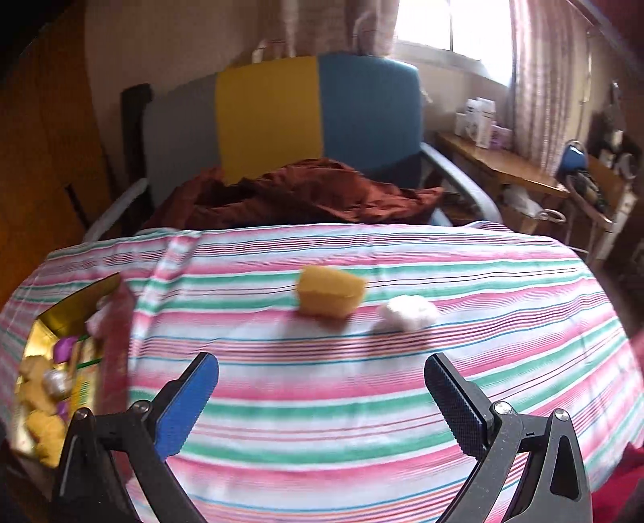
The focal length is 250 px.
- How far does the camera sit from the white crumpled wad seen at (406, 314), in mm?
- 247 mm
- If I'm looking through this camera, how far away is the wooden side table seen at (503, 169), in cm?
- 64.2 cm
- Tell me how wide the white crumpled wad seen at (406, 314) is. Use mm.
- 39 mm
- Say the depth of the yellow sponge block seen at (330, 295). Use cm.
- 25.1 cm
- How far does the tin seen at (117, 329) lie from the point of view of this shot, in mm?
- 225 mm
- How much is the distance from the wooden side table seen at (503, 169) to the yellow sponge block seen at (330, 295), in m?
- 0.864 m
